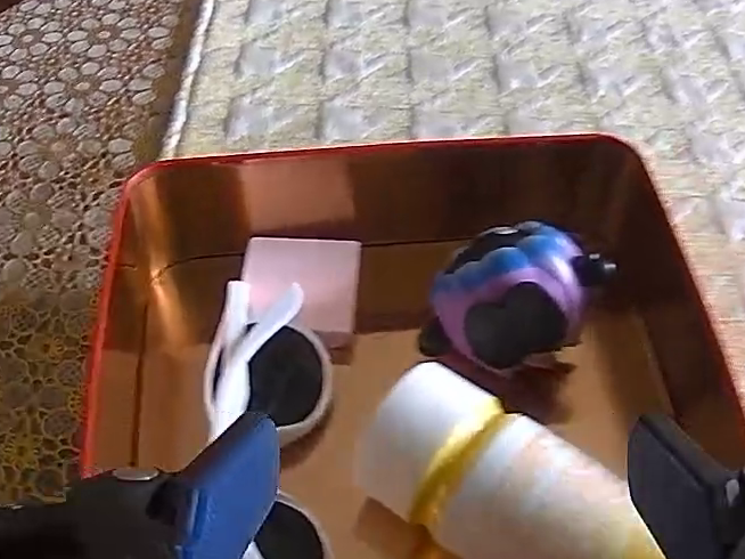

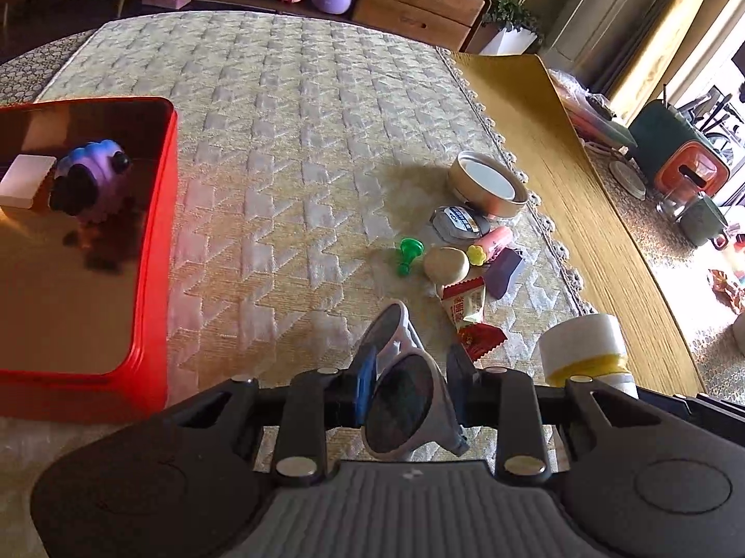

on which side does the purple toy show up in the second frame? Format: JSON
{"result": "left"}
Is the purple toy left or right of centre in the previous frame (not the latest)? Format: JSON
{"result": "right"}
